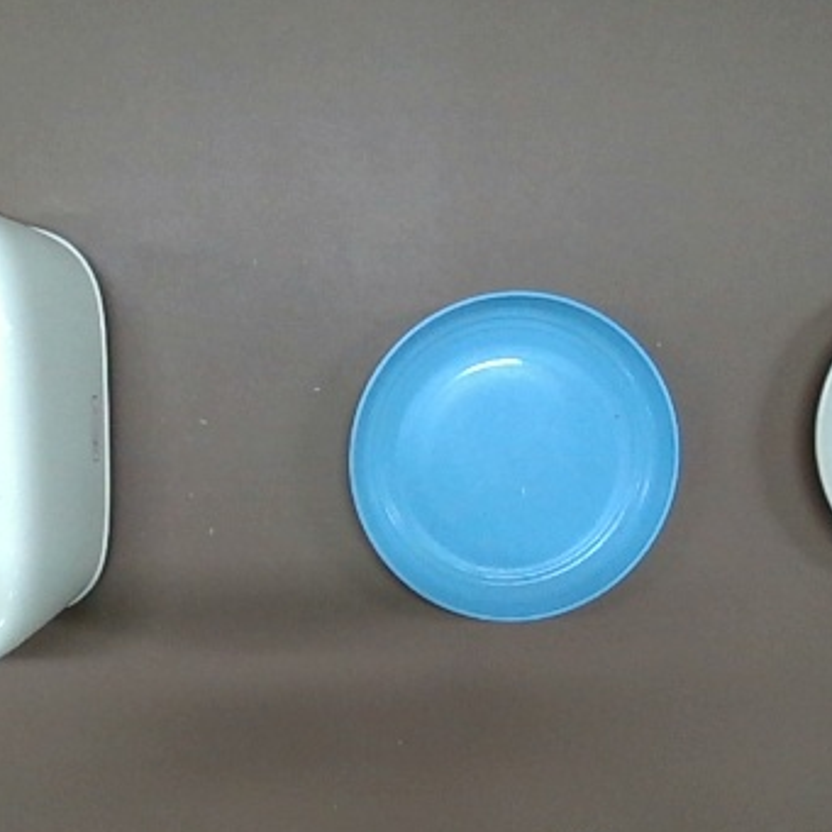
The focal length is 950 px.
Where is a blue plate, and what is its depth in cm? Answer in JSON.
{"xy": [513, 462], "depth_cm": 58.7}
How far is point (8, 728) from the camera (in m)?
0.615
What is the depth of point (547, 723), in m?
0.617
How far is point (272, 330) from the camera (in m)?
0.580
